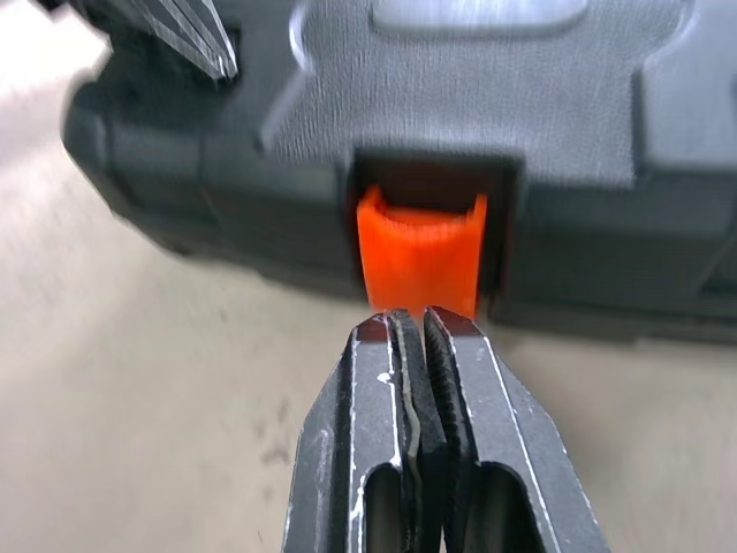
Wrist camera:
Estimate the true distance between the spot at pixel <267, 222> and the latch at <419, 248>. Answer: About 4.5 centimetres apart.
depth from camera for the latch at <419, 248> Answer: Around 10.5 centimetres.
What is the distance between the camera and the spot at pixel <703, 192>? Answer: I'd say 8.8 centimetres.
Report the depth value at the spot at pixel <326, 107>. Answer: About 11.8 centimetres.
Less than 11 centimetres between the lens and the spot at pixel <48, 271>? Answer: no
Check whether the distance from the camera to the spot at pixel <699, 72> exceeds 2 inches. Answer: yes
